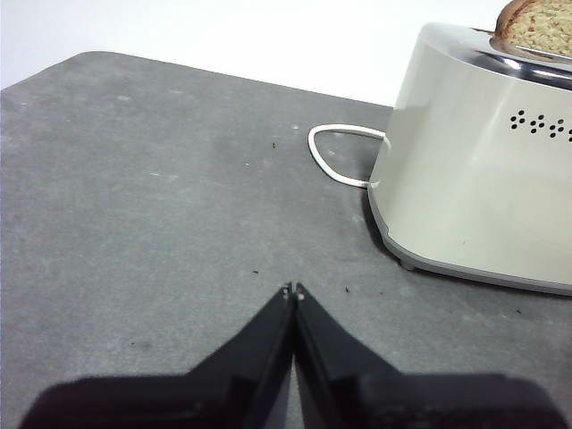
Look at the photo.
* **point (439, 162) depth from viewpoint:** 298 mm
* **depth at point (519, 265):** 326 mm
* **point (308, 184) minus point (394, 351) depth:** 176 mm
* **point (519, 265) to point (4, 90) dist:** 609 mm
* **point (4, 90) distance from lens:** 512 mm
* **camera range to point (232, 121):** 567 mm
* **3D distance between point (308, 184) and point (394, 351):** 223 mm
